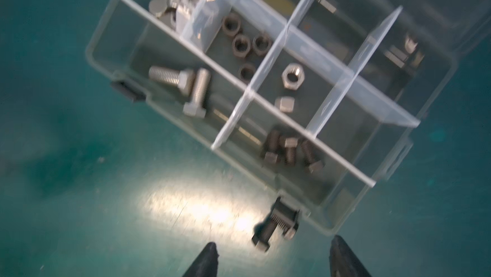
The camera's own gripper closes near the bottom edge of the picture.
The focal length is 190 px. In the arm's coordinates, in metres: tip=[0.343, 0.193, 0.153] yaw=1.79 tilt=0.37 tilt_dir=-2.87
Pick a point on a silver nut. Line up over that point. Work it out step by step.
Silver nut: at (292, 76)
Spot straight below the gripper: (266, 183)
Error right in the picture ≈ 0.029 m
Error up in the picture ≈ 0.118 m
Picture right, in the arm's axes = (cos(yaw), sin(yaw)) = (cos(1.79), sin(1.79)) = (-0.217, 0.976)
Picture up, in the arm's axes = (-sin(yaw), cos(yaw)) = (-0.976, -0.217)
Move = error right × picture right + error up × picture up = 0.029 × (-0.217, 0.976) + 0.118 × (-0.976, -0.217) = (-0.121, 0.003) m
Goal = tip + move = (0.343, 0.193) + (-0.121, 0.003) = (0.222, 0.196) m
Distance to move = √((-0.121)² + 0.003²) = 0.121 m
Lined up before moving (within 0.02 m)? 0.121 ≥ 0.02, so no
